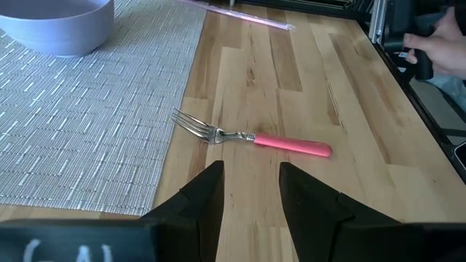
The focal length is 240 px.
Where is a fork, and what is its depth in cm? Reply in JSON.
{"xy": [207, 132], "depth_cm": 28.9}
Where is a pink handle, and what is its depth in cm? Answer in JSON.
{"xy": [311, 148], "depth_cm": 28.3}
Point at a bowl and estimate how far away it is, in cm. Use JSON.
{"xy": [62, 28], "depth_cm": 28.7}
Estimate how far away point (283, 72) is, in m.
0.395
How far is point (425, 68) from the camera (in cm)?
37.3
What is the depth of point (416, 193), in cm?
26.7
